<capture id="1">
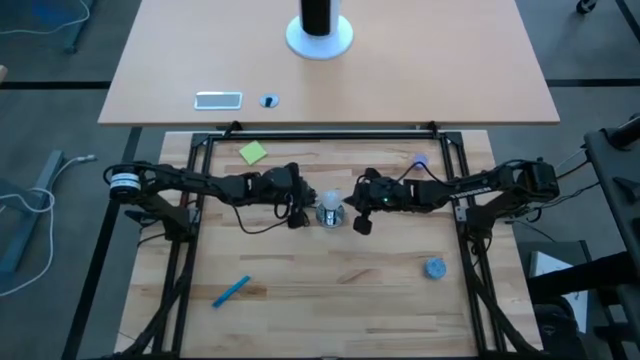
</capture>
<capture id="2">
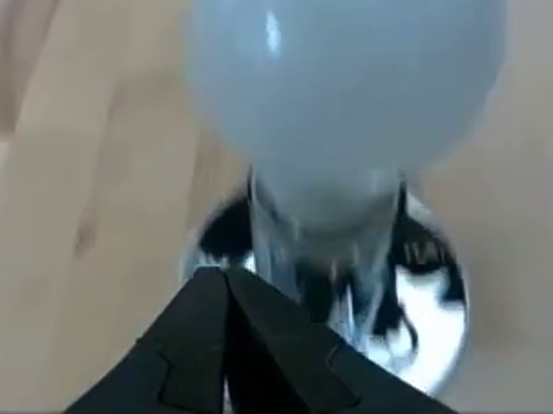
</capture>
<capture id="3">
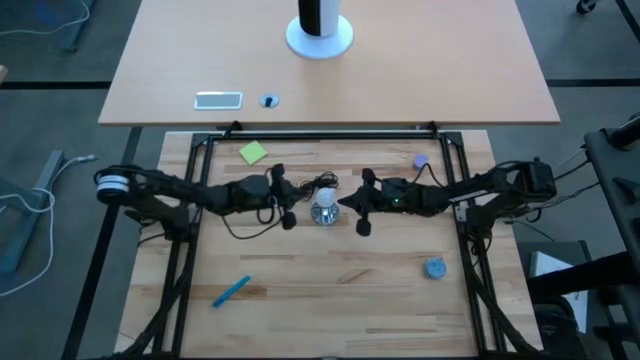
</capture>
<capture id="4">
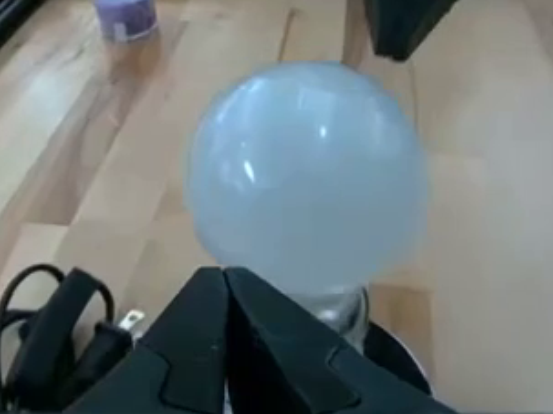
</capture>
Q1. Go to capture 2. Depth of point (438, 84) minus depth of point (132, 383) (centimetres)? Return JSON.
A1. {"answer_cm": 4}

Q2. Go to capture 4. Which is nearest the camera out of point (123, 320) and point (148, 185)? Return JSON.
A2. {"answer": "point (123, 320)"}

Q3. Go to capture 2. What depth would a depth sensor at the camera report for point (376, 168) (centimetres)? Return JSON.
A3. {"answer_cm": 11}

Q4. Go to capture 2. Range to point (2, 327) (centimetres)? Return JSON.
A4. {"answer_cm": 22}

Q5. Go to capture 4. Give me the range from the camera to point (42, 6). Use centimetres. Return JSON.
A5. {"answer_cm": 53}

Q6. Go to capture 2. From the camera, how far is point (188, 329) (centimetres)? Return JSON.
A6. {"answer_cm": 8}

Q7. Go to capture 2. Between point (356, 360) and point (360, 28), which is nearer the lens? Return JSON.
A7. {"answer": "point (356, 360)"}

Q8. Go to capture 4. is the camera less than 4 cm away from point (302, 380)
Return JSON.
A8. {"answer": false}

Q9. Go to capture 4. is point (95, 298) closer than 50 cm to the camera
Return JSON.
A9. {"answer": true}

